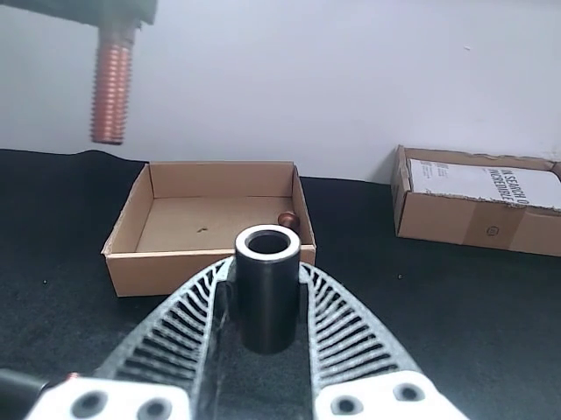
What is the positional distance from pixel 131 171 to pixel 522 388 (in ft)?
1.470

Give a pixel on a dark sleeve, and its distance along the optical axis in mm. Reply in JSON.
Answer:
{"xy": [266, 284], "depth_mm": 119}

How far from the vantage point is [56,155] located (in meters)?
0.534

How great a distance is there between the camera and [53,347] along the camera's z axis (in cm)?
27.4

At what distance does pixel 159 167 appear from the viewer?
0.416 m

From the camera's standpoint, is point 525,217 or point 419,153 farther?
point 419,153

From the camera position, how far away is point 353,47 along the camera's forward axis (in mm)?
418

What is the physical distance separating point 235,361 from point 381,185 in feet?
0.932

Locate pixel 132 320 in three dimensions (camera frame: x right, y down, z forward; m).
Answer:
(-0.107, 0.086, 0.295)

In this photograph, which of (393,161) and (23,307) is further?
(393,161)

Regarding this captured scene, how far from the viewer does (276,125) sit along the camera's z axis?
476mm

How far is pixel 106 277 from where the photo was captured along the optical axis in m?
0.334

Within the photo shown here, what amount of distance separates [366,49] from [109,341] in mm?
361

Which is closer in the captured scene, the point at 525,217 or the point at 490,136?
the point at 525,217

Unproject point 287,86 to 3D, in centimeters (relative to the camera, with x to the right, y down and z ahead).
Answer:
(1.1, -13.4, 45.0)

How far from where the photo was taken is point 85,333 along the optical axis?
0.285 m

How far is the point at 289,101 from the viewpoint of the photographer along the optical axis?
1.504 ft

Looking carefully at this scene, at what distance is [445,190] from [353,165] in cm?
13.5
